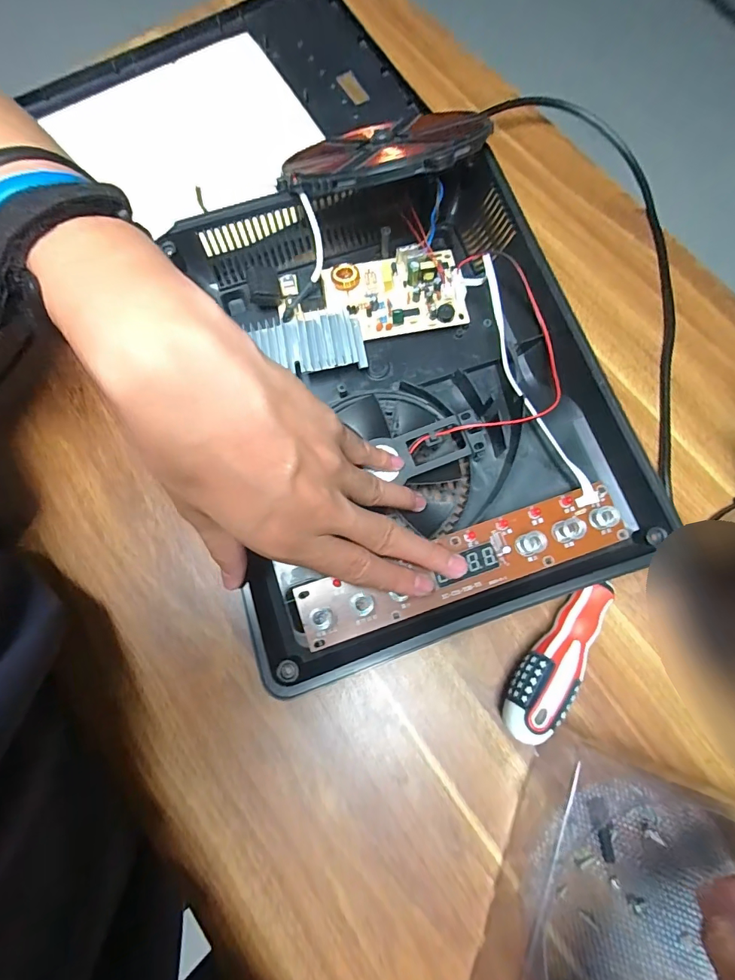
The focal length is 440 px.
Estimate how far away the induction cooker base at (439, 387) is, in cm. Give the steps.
Edges: (282, 191), (447, 637)
Physical size across the view ~ 32.9 cm
Size in pixels = sqrt((447 - 282)**2 + (637 - 191)**2) = 476 px
Depth = focal length * physical size / size in pixels = 440 * 32.9 / 476 = 30.4 cm
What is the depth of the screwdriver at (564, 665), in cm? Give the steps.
Edges: (605, 583), (523, 745)
Physical size across the view ~ 12.0 cm
Size in pixels = sqrt((605 - 523)**2 + (745 - 583)**2) = 182 px
Depth = focal length * physical size / size in pixels = 440 * 12.0 / 182 = 29.0 cm
